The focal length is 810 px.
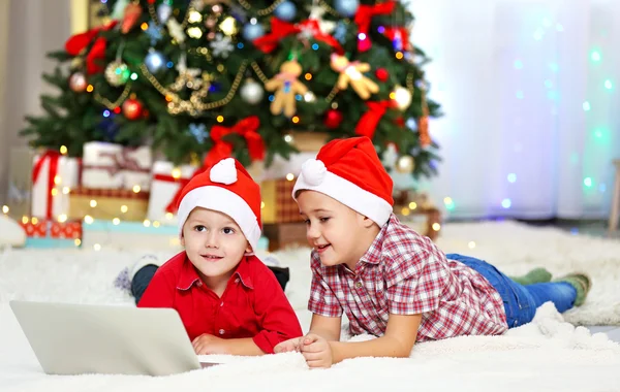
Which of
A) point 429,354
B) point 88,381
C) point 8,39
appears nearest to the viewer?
point 88,381

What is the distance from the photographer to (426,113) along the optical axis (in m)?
3.89

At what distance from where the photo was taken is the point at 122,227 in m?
3.47

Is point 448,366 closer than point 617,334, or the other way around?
point 448,366

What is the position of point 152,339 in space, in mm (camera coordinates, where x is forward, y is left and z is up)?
(1305, 253, -231)

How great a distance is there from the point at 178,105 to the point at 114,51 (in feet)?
1.47

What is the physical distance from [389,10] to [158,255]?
5.44 feet

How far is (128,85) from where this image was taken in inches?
143

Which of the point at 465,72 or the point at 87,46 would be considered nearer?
the point at 87,46

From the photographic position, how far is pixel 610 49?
17.0 feet

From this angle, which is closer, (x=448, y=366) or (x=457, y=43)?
(x=448, y=366)

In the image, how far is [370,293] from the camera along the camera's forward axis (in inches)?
64.7

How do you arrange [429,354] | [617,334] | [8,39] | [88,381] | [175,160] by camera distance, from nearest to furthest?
[88,381]
[429,354]
[617,334]
[175,160]
[8,39]

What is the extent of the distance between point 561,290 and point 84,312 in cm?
134

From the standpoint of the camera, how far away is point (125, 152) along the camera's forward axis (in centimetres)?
369

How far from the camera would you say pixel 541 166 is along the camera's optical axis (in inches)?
209

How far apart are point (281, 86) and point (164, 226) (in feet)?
2.53

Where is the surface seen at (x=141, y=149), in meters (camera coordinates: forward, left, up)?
(3.69, 0.77, 0.21)

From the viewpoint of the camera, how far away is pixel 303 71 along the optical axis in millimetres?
3484

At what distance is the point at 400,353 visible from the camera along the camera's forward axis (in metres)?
1.53

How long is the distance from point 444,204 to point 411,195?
112 centimetres

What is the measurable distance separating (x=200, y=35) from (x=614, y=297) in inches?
83.5

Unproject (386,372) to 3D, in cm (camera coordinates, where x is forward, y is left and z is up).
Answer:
(137, -13, -30)
